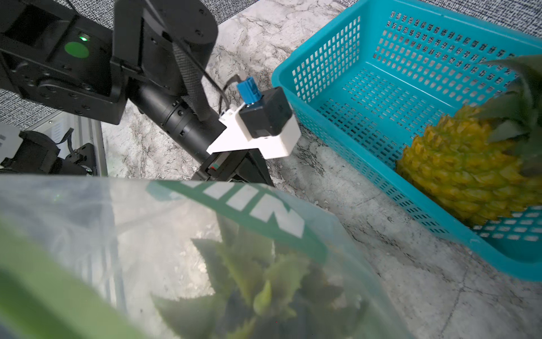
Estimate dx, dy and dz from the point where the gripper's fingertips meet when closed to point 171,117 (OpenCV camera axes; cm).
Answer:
(-9.9, -9.7, 10.6)

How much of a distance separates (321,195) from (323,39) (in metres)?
0.252

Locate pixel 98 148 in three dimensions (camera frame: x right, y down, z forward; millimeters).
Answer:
(-414, -38, 472)

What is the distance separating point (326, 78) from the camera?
0.380 metres

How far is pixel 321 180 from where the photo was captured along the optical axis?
0.333m

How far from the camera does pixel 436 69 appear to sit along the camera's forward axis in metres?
0.325

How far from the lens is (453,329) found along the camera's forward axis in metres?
0.226

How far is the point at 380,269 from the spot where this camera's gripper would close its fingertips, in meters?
0.249

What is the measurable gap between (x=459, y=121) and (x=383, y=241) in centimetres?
17.2

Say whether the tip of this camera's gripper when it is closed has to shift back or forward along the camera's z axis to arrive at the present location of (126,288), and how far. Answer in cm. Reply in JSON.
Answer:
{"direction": "back", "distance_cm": 3.9}

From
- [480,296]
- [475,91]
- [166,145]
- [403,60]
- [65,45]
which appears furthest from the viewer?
[166,145]

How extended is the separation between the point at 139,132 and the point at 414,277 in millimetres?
598

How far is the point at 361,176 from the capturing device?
0.320 m

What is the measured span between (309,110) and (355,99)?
0.176m

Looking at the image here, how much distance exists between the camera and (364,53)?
1.300 feet

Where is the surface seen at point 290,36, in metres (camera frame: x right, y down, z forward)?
(0.071, -0.326, 0.515)

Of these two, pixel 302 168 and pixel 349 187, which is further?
pixel 302 168

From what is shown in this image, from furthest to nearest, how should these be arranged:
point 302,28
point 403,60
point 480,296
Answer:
point 302,28 → point 403,60 → point 480,296

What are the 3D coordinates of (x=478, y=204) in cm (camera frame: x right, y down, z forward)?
(21.2, 3.7, 18.7)

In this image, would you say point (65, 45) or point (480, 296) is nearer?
point (65, 45)

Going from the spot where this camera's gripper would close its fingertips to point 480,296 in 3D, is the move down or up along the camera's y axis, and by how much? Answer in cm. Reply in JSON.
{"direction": "down", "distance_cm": 10.0}

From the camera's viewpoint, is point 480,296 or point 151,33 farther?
point 480,296

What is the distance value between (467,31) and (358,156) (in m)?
0.253

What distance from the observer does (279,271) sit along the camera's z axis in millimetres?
67

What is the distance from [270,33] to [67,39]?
0.483 metres

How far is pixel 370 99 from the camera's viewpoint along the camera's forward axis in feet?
1.229

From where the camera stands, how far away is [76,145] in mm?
494
